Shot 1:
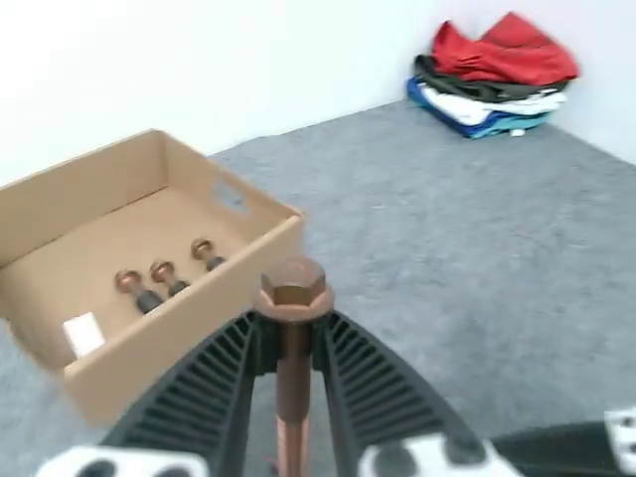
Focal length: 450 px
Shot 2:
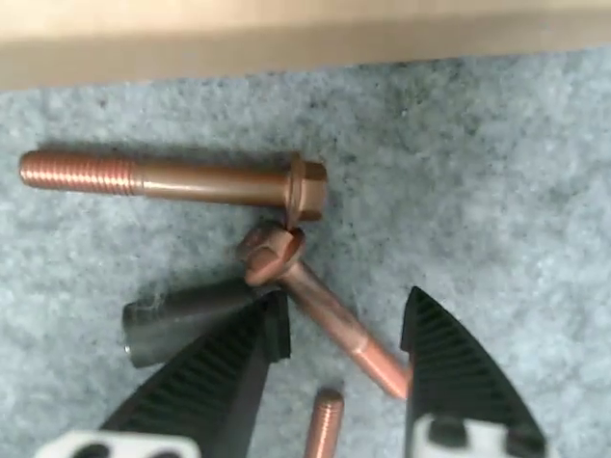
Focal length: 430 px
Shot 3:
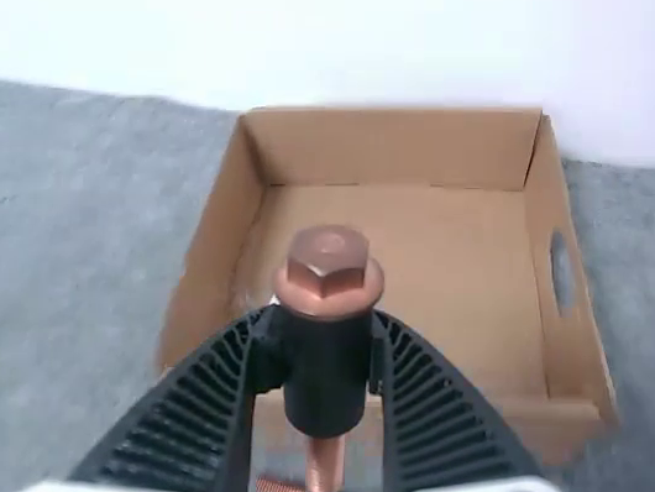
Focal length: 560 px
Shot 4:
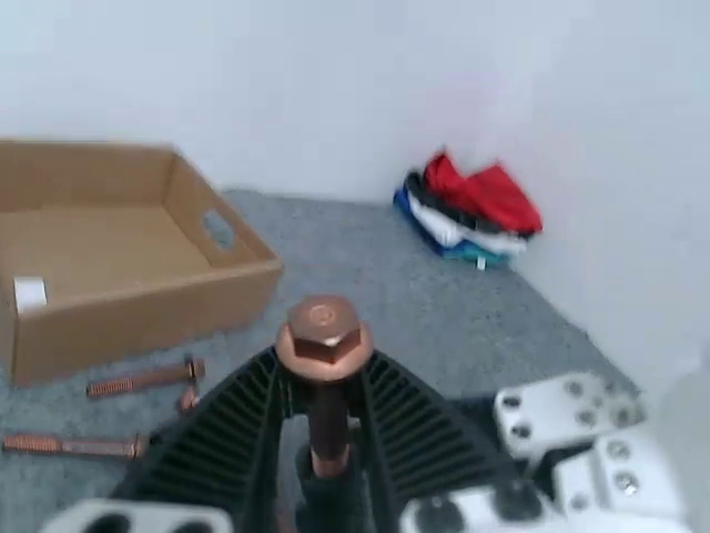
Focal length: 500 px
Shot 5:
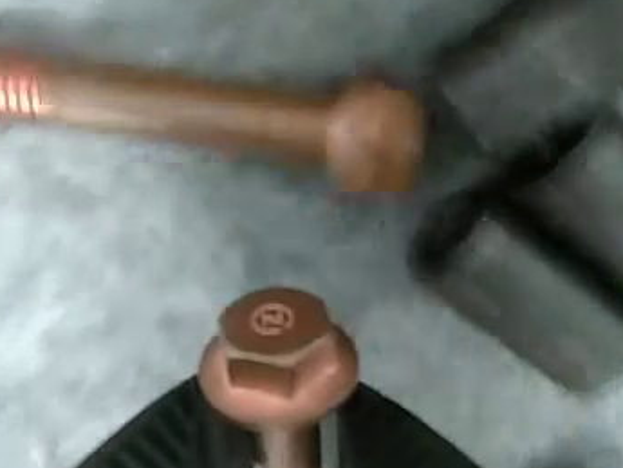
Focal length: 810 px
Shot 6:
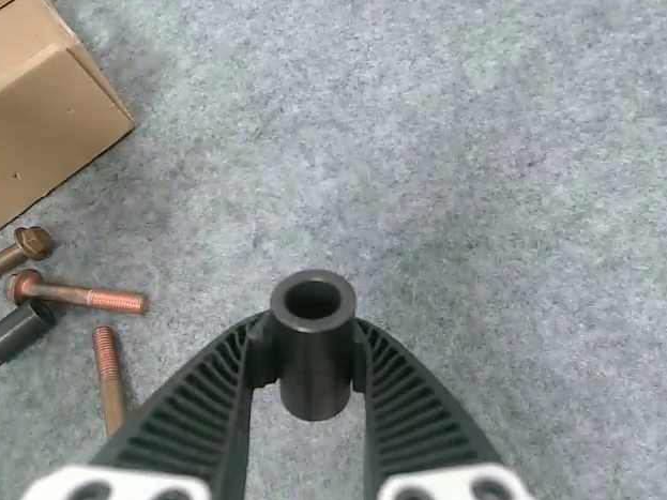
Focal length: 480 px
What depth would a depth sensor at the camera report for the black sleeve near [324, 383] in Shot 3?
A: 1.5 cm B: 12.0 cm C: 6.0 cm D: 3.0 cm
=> B: 12.0 cm
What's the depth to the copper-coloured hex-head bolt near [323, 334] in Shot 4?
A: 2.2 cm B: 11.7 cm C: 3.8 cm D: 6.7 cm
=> B: 11.7 cm
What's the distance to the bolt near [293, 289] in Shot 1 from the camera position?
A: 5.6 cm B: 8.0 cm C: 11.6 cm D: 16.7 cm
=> C: 11.6 cm
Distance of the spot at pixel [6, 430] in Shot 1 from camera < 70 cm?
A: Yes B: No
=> A: Yes
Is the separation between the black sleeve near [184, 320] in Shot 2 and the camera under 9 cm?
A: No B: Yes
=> A: No
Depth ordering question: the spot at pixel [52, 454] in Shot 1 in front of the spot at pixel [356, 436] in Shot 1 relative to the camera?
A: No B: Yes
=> A: No
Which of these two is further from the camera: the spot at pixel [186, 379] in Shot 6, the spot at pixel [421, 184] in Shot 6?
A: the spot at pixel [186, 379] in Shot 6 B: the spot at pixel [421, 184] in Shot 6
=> B: the spot at pixel [421, 184] in Shot 6
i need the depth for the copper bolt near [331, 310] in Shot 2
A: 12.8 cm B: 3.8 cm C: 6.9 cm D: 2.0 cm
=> A: 12.8 cm
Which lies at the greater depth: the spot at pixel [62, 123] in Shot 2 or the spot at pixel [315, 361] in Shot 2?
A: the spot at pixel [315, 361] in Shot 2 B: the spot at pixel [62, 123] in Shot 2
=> A: the spot at pixel [315, 361] in Shot 2
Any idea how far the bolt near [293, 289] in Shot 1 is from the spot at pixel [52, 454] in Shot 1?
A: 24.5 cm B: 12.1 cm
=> A: 24.5 cm
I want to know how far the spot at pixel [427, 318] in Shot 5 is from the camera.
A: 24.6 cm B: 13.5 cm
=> B: 13.5 cm
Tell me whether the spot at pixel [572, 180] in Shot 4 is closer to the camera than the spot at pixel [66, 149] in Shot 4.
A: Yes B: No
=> B: No
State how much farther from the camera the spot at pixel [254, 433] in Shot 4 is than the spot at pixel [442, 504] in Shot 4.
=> 2.1 cm
